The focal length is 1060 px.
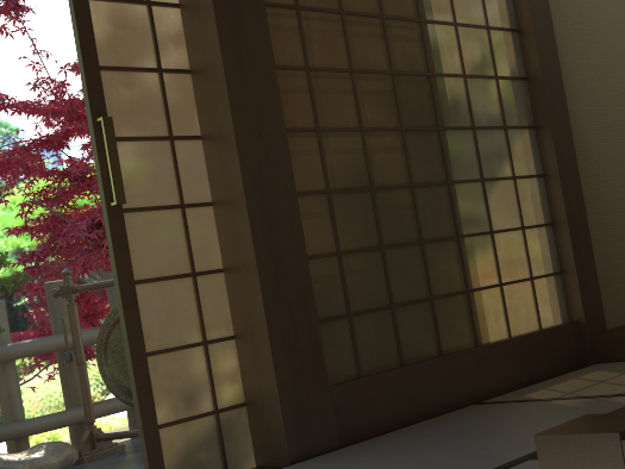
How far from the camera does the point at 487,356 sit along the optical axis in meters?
4.67

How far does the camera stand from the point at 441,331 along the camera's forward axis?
15.0ft

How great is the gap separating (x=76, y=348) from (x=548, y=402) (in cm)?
287

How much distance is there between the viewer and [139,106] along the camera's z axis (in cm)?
381

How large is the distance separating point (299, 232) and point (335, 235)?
0.94 ft

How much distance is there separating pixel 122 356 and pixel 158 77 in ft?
7.54

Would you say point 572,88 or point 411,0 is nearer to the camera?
point 411,0

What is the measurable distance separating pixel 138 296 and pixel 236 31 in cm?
103

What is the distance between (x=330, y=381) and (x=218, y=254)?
2.16 feet

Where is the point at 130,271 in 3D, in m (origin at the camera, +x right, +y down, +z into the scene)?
(-0.62, 0.13, 3.66)

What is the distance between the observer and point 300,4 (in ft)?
14.0

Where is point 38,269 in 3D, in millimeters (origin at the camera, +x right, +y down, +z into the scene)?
(-1875, 243, 7448)

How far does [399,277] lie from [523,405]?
0.74 metres

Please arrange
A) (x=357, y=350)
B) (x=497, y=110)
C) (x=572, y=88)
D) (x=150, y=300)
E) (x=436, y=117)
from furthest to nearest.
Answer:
(x=572, y=88) > (x=497, y=110) > (x=436, y=117) > (x=357, y=350) > (x=150, y=300)

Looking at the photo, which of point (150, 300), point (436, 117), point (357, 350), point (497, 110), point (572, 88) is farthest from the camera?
point (572, 88)

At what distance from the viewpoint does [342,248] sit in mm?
4228

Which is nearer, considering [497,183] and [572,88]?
[497,183]

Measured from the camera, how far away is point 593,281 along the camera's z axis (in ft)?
17.3

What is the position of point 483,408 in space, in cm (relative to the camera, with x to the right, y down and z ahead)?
(70, 71, 424)

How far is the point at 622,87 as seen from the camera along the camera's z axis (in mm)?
5923

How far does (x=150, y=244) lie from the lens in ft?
12.3

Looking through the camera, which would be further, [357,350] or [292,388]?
[357,350]

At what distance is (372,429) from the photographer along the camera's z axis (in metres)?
4.11
